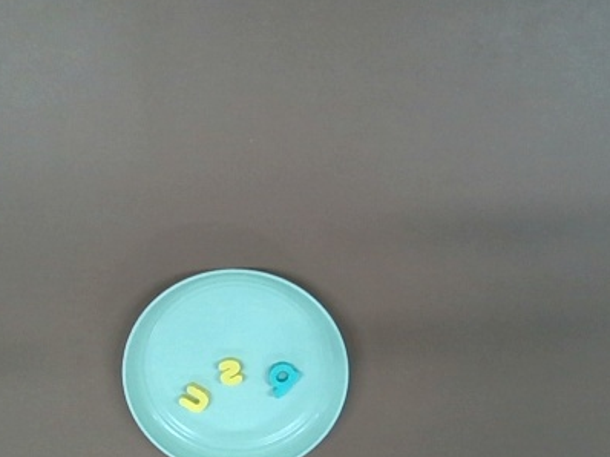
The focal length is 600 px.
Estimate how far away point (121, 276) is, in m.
0.517
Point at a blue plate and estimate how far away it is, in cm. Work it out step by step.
Pixel: (250, 416)
Edges: (123, 373), (348, 373)
Size in the image = 348 - 123 = 225 px
Physical size ≈ 19.8 cm
Distance = focal length * physical size / size in the image = 600 * 19.8 / 225 = 52.8 cm
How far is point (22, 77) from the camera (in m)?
0.467
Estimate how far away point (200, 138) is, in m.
0.481
